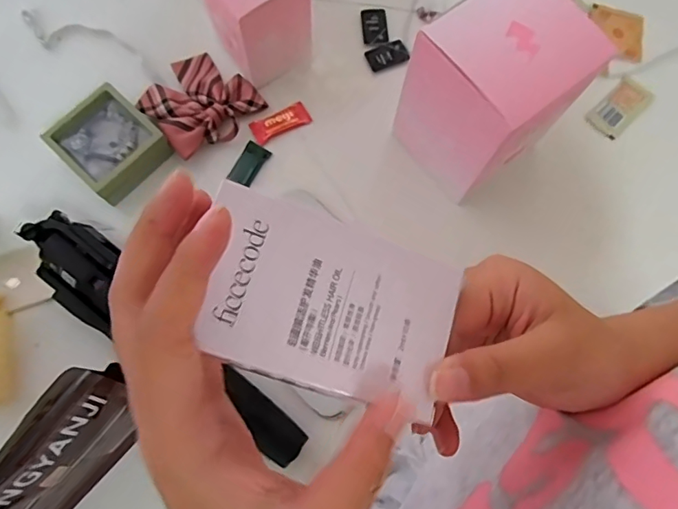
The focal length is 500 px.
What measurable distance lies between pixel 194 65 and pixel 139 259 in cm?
47.6

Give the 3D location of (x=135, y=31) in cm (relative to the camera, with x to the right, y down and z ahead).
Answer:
(-23.9, -26.2, 58.5)

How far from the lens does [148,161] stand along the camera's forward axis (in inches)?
20.99

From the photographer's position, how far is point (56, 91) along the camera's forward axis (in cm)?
57.1

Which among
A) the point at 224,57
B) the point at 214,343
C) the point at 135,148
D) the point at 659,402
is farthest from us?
the point at 224,57

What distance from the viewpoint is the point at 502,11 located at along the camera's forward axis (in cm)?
40.7

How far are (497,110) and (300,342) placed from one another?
0.946ft

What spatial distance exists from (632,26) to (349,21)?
0.34 m

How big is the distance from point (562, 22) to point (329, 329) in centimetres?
36.4

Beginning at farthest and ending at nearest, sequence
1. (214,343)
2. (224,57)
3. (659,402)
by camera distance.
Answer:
1. (224,57)
2. (659,402)
3. (214,343)

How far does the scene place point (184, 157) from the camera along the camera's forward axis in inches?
21.05

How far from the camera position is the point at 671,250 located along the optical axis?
0.57 m

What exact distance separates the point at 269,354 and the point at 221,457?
3.5cm

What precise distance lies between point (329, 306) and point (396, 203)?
1.250 feet

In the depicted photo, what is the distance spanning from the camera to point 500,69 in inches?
15.43

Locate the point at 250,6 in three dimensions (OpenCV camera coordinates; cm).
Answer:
(-8.2, -23.0, 46.3)

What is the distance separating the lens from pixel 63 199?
0.54 meters

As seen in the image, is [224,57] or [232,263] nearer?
[232,263]

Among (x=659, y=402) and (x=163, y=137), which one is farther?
(x=163, y=137)

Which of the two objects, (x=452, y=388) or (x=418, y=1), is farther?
(x=418, y=1)

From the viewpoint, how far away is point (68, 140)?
515 millimetres

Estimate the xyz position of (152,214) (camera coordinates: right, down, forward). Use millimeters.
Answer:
(-62, -13, 166)

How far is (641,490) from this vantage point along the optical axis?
7.15 inches
